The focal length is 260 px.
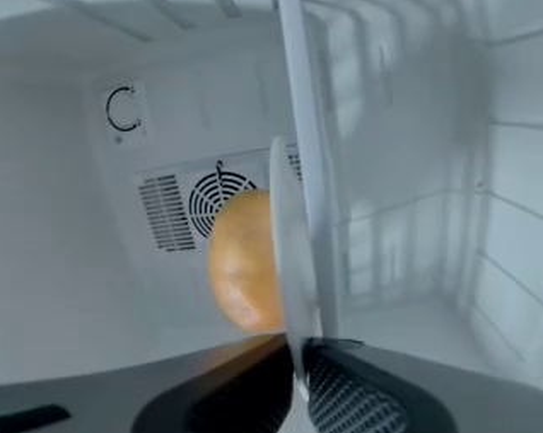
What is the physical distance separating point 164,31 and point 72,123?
0.13 meters

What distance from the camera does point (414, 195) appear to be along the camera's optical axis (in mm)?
240

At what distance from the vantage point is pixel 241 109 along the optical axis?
0.23 metres

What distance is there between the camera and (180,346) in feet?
0.99

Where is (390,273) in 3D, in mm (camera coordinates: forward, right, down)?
(276, 137, 68)

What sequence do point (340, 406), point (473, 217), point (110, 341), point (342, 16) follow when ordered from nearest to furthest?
1. point (340, 406)
2. point (342, 16)
3. point (473, 217)
4. point (110, 341)

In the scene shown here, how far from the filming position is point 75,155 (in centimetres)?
22.4

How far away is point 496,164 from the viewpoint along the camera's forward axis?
0.17 meters

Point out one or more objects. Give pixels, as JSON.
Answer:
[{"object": "food", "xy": [239, 261]}, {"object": "plate", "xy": [292, 237]}]

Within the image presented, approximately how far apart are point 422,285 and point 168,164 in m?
0.32

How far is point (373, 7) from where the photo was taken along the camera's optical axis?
0.17 metres

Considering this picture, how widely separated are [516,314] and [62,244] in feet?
1.31

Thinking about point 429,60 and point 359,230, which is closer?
point 429,60

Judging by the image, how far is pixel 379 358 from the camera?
0.242ft

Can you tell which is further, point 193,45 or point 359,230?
point 359,230

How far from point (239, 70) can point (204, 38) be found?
4.3 centimetres

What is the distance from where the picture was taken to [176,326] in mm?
330

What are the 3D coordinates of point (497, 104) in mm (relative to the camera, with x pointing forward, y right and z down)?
(148, 177, -89)
